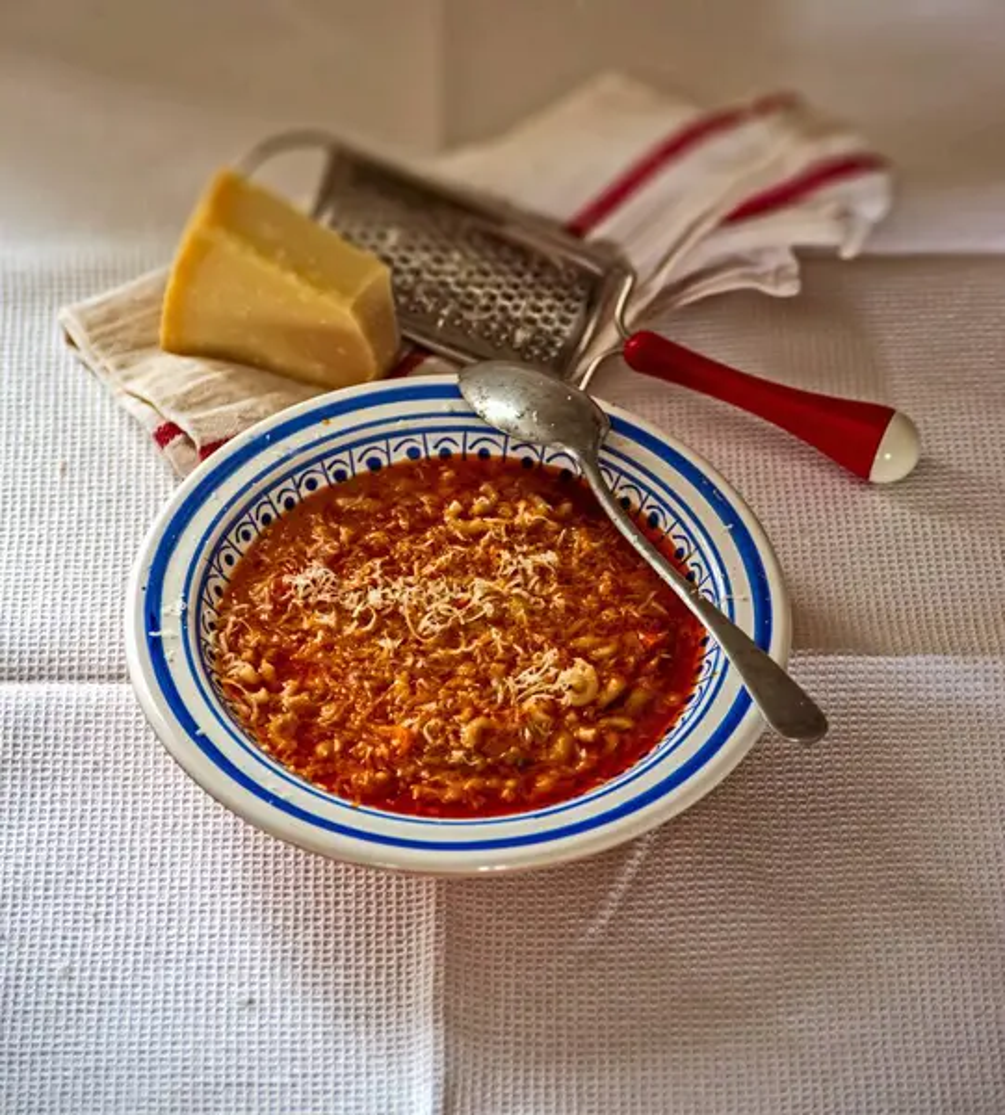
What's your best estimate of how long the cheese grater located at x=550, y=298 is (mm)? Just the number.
299

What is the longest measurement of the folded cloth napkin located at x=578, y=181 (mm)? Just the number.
343

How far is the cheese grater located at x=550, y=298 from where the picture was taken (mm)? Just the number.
889

